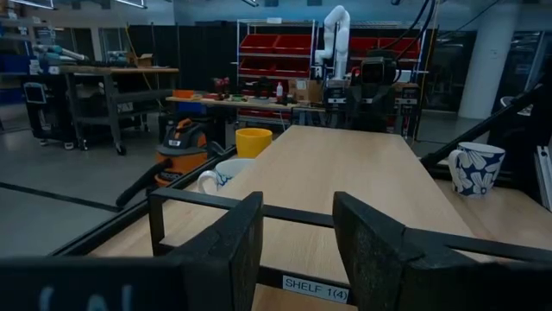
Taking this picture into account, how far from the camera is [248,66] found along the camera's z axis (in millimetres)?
4557

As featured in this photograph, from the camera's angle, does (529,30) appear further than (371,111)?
Yes

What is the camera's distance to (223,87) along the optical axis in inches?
132.34

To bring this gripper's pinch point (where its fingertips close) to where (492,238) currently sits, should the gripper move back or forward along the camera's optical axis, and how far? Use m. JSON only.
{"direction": "forward", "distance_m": 0.343}

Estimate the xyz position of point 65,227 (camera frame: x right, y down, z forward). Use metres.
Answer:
(-1.567, 0.514, 2.032)

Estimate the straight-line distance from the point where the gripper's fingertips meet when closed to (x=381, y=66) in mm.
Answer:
521

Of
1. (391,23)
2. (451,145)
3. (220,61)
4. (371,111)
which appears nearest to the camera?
(371,111)

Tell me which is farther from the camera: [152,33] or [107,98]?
[152,33]

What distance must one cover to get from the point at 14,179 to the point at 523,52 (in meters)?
6.901

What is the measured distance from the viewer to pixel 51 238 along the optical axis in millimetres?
1916

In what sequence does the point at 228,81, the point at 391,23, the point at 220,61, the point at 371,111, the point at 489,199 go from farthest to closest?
the point at 220,61 > the point at 391,23 > the point at 228,81 > the point at 489,199 > the point at 371,111

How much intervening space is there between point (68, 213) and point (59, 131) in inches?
83.72

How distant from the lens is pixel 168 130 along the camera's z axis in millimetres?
2452

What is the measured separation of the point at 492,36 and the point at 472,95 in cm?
91.3

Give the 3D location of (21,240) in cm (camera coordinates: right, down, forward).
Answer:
(-173.5, 56.1, 187.4)

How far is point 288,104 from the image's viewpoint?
3058mm

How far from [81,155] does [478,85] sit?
5.921 meters

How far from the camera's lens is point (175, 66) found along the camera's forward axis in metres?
4.490

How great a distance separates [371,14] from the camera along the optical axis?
4.324 meters

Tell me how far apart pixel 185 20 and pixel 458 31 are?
14.468 feet

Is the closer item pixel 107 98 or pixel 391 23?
pixel 107 98

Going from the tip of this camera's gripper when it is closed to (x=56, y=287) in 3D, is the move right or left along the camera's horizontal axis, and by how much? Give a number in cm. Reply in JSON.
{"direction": "left", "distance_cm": 3.8}

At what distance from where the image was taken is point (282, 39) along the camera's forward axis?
171.41 inches

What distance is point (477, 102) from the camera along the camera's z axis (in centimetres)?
454.5

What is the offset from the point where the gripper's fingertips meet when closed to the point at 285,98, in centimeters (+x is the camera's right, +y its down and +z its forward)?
(7.1, -70.0, 313.5)

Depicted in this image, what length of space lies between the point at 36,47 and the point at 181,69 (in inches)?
71.10

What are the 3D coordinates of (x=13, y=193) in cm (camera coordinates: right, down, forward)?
(-237.1, 32.4, 247.7)
